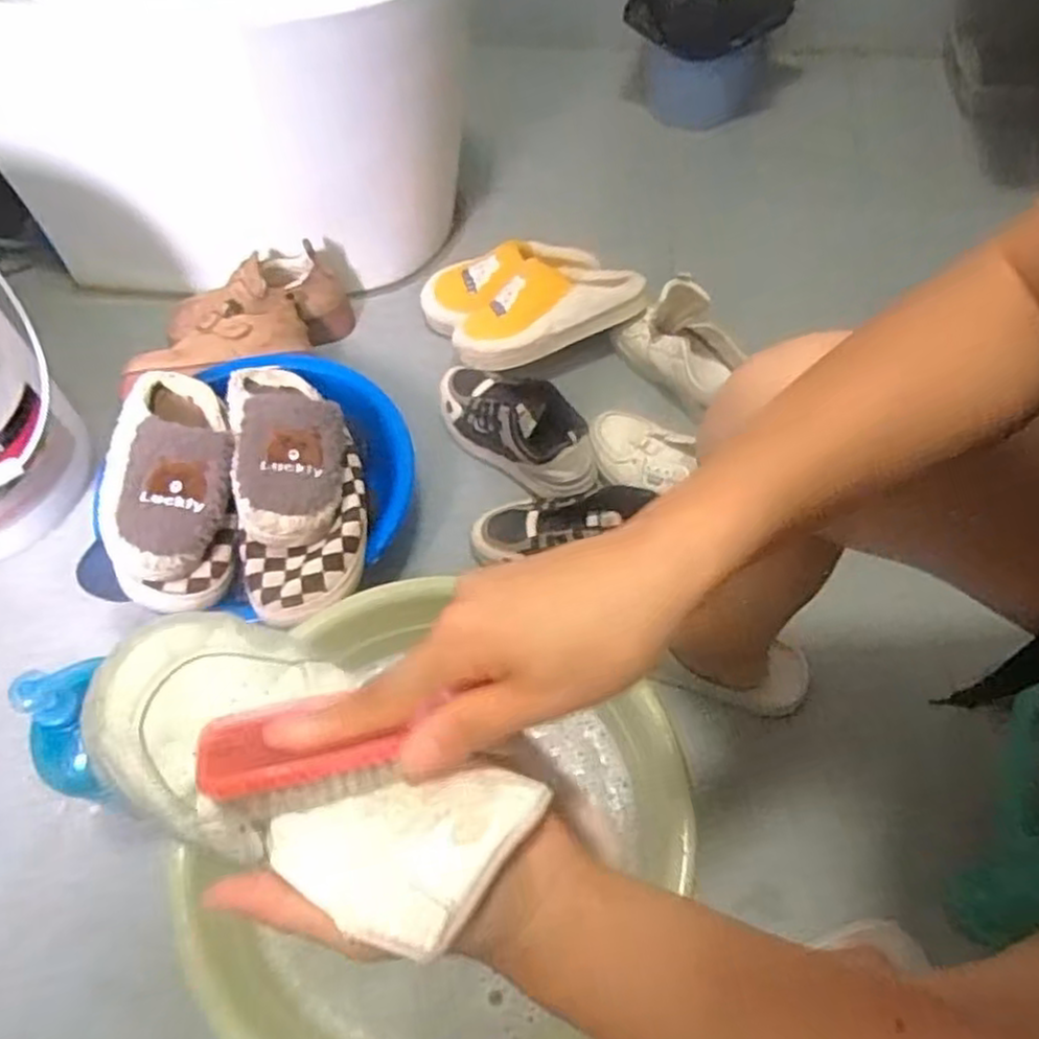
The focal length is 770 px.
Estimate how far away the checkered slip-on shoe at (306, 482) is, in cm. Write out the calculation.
Opposite edges: (269, 367), (298, 624)
True size across the view ≈ 26.5 cm
Size in the image = √((298 − 269)² + (624 − 367)²) = 259 px
Distance = focal length × true size ÷ size in the image = 770 × 26.5 ÷ 259 = 78.8 cm
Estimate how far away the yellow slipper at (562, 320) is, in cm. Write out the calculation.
Opposite edges: (455, 354), (638, 274)
True size across the view ≈ 25.4 cm
Size in the image = √((638 − 455)² + (354 − 274)²) = 200 px
Distance = focal length × true size ÷ size in the image = 770 × 25.4 ÷ 200 = 97.8 cm
